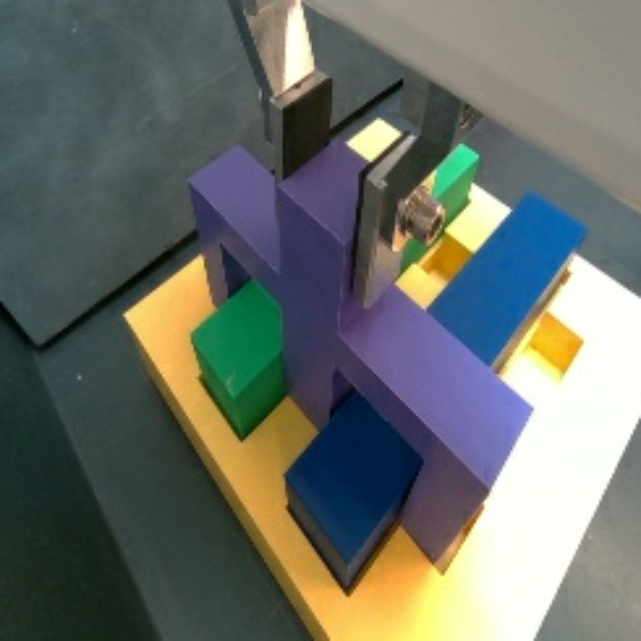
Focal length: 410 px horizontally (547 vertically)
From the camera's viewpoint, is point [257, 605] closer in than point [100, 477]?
yes
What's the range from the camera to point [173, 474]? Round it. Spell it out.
twenty-five centimetres
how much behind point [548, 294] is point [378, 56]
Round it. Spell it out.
twenty-one centimetres
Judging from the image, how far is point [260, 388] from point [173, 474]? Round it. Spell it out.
nine centimetres
